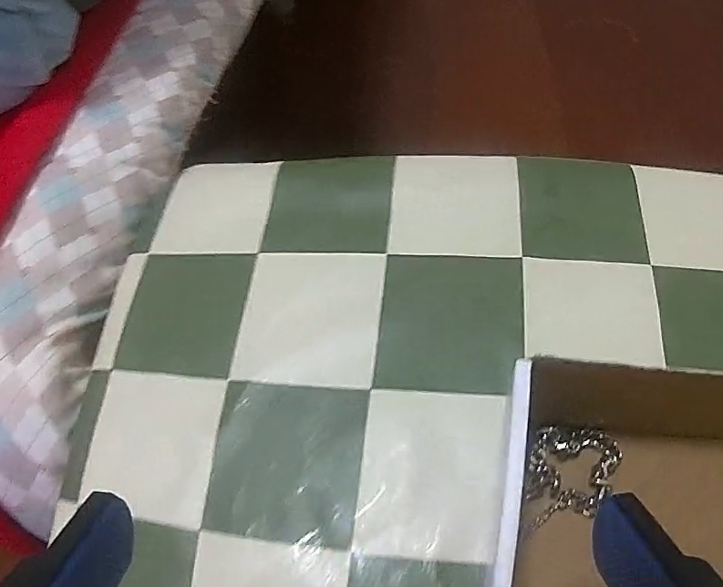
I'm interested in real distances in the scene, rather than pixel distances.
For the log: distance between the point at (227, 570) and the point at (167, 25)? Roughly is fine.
48 centimetres

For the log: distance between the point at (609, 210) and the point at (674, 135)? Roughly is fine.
81 centimetres

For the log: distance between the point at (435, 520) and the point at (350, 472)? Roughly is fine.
5 centimetres

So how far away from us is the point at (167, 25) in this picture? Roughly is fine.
It's about 48 centimetres away.

